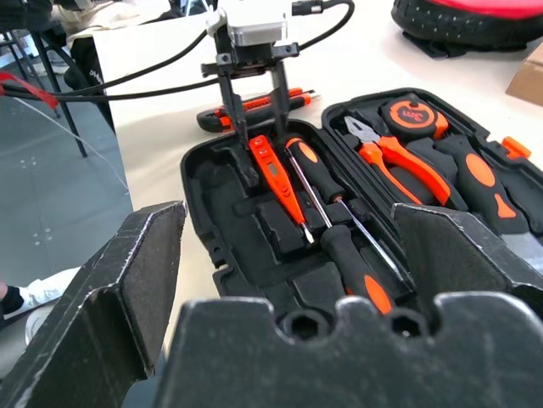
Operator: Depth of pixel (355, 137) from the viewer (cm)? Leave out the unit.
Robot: 32.8
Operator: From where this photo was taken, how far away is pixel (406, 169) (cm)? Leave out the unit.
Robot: 30.4
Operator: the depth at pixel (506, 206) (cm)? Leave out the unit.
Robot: 26.4
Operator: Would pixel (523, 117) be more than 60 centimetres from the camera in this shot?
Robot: no
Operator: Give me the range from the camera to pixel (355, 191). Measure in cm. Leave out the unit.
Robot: 28.3
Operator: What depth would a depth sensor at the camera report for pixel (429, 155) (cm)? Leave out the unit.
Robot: 30.8
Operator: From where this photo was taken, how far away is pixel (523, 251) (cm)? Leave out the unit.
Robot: 24.1
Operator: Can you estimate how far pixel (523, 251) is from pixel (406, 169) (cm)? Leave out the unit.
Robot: 10.8
